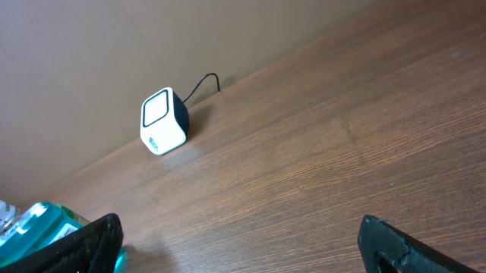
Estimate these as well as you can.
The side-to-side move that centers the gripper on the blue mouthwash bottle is 0.240 m to the left.
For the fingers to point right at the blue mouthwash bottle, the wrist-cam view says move down.
